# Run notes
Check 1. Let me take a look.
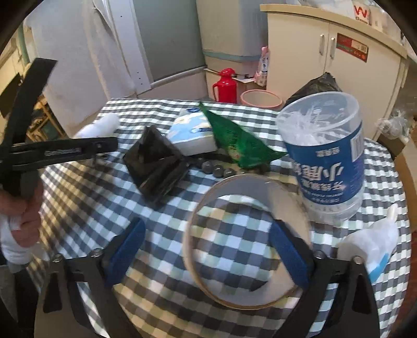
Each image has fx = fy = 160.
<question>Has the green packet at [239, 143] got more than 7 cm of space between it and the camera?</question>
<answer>yes</answer>
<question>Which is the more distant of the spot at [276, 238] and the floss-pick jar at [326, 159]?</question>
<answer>the spot at [276, 238]</answer>
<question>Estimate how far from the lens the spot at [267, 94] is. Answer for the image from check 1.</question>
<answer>83.4 cm</answer>
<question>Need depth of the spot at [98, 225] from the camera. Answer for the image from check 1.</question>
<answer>13.1 cm</answer>
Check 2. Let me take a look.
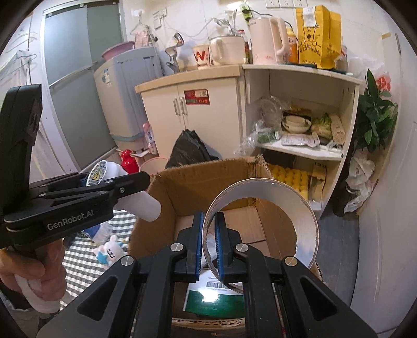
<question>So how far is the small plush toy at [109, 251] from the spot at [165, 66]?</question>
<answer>133.7 cm</answer>
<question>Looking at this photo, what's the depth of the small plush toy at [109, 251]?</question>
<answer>24.6 cm</answer>
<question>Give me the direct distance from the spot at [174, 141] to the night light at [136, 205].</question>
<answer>90.0 cm</answer>
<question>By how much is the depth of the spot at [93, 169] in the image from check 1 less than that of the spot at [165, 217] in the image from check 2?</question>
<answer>14.4 cm</answer>
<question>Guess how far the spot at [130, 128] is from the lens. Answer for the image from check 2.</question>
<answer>104.6 cm</answer>
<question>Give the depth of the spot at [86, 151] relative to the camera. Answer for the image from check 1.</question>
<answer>11.3 cm</answer>
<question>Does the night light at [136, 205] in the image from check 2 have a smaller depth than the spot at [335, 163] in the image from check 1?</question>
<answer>no</answer>
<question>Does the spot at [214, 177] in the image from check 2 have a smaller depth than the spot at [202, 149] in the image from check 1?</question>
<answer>no</answer>
